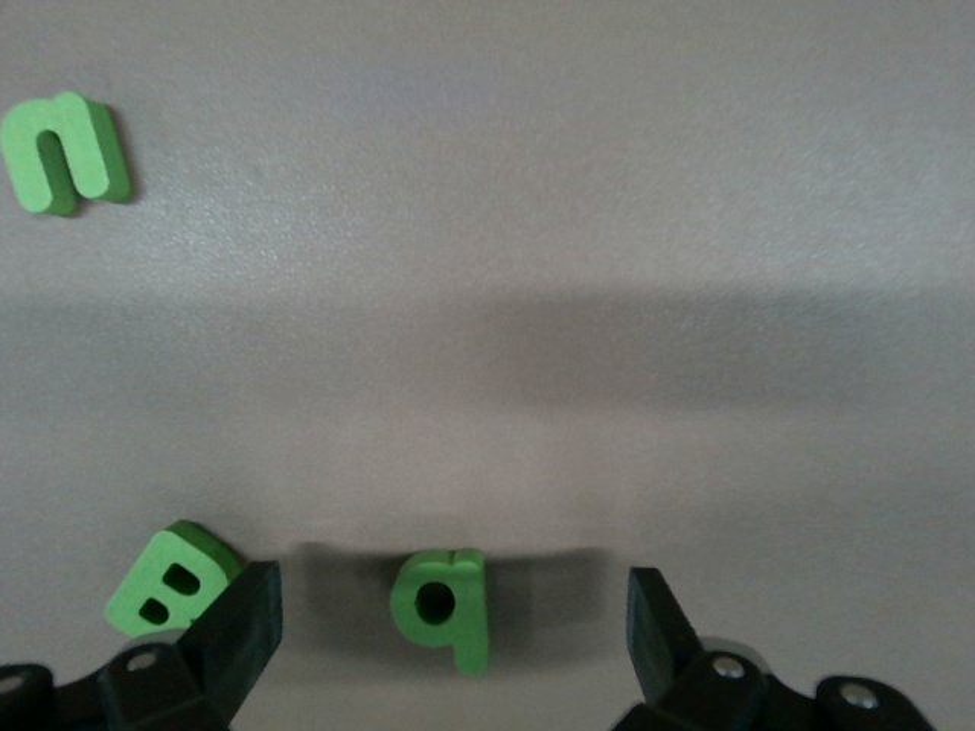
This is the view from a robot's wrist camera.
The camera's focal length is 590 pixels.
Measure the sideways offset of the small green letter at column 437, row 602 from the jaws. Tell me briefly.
0.004 m left, roughly.
